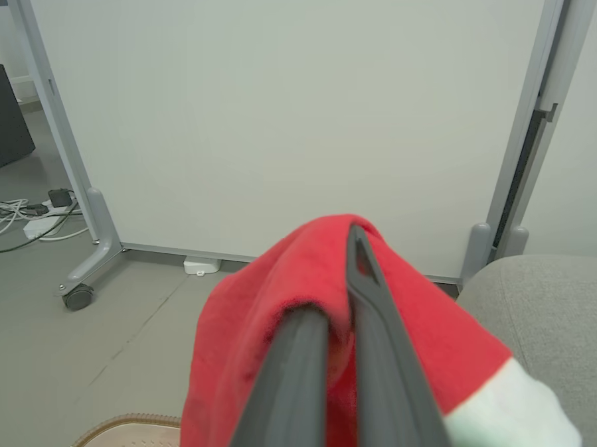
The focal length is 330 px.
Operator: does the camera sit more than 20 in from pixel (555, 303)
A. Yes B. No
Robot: B.
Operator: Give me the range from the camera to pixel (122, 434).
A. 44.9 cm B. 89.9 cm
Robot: A.
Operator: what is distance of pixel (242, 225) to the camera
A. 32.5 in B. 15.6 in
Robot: A.
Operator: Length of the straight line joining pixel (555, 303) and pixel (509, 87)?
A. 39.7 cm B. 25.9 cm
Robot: A.
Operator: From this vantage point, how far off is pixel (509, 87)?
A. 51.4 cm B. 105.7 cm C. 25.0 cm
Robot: A.
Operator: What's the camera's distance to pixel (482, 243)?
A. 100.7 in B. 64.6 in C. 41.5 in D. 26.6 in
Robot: D.
